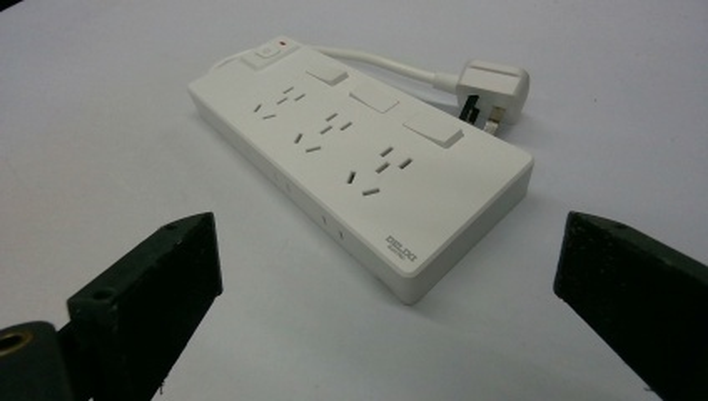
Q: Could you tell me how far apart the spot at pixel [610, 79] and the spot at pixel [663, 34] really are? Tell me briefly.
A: About 2.7 inches.
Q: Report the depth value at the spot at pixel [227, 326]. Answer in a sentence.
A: The depth is 6.3 inches.
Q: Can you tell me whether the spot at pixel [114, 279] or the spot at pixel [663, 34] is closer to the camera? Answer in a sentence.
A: The spot at pixel [114, 279] is in front.
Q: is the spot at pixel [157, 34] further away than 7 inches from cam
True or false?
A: true
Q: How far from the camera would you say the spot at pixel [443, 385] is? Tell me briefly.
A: Roughly 5.2 inches.
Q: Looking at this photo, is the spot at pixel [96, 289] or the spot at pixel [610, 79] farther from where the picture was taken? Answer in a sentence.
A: The farther one is the spot at pixel [610, 79].
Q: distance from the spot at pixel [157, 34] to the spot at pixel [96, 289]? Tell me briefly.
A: ~16.0 inches
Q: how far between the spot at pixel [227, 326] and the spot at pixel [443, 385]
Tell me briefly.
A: About 3.7 inches apart.
